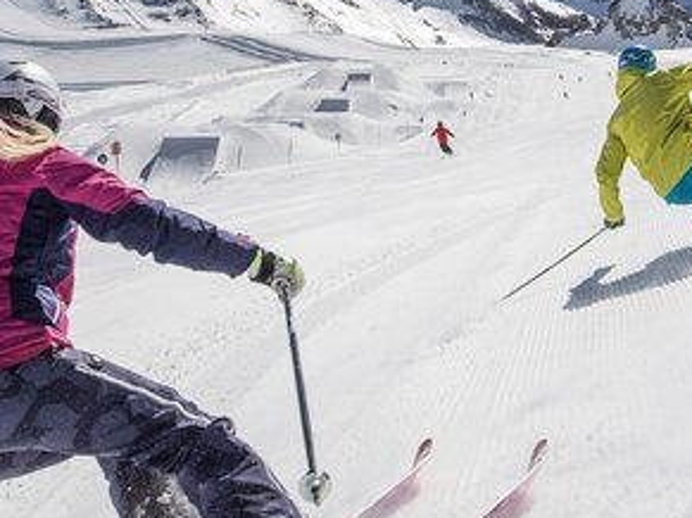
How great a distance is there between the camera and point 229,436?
3465 mm

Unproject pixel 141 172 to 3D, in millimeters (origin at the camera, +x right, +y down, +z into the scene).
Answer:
(-4485, -2089, 28462)

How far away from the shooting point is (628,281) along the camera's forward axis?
6.34 meters

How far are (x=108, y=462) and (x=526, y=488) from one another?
1.21 metres

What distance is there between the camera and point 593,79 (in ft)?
142

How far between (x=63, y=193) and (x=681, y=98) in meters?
4.43

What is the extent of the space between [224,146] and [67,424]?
86.0 feet

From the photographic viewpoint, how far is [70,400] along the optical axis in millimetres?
3439

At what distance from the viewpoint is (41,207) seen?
357 cm

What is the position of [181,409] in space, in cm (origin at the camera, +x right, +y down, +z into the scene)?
(-43, 42, 347)

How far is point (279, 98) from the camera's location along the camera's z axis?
3820 centimetres

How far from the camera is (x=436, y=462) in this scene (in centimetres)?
430

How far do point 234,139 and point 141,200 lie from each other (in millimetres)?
26323

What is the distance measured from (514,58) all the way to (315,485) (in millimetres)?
52716

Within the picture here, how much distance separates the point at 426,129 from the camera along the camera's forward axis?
34.7m

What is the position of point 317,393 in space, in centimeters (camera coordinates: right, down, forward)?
(-8, 61, 553)

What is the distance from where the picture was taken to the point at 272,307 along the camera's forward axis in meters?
7.07

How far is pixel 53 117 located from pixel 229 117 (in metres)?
30.8
